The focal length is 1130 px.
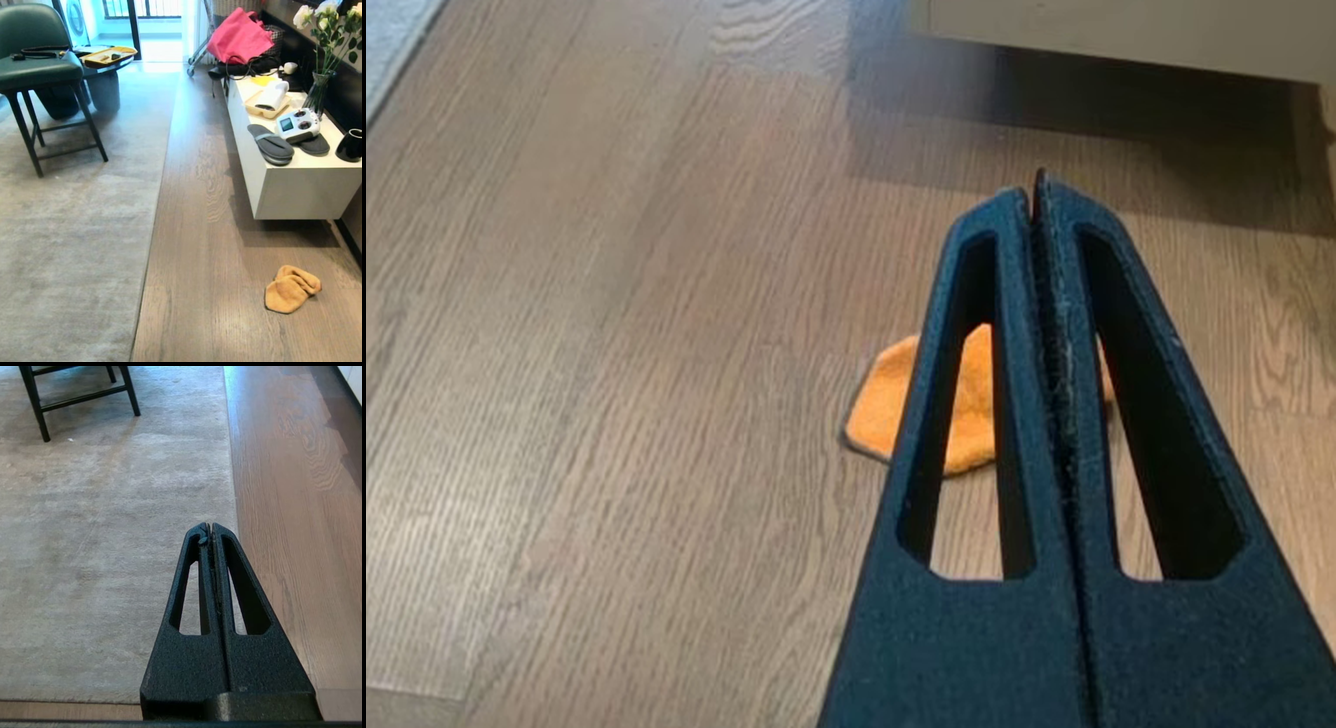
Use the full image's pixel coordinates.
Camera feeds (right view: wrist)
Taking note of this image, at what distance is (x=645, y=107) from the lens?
1.023m

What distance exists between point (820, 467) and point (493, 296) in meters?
0.304

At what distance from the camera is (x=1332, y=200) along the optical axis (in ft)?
3.185

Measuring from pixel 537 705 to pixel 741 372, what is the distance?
0.271m

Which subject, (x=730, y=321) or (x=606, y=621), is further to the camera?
(x=730, y=321)

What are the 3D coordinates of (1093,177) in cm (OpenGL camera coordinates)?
(21.7, 17.1, -98.8)

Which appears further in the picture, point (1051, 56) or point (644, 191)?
point (1051, 56)

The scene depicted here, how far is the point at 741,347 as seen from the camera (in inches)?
34.67

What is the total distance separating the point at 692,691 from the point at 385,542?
24.2cm

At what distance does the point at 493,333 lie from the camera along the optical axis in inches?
35.03

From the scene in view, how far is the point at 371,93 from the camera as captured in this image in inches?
40.43

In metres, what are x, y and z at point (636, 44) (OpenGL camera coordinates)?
(-0.208, 0.309, -1.070)

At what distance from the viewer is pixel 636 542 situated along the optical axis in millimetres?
793

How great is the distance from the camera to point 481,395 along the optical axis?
85.8 cm

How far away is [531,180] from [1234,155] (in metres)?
0.631

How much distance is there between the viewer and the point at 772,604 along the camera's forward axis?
0.766m

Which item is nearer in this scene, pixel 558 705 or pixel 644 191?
pixel 558 705
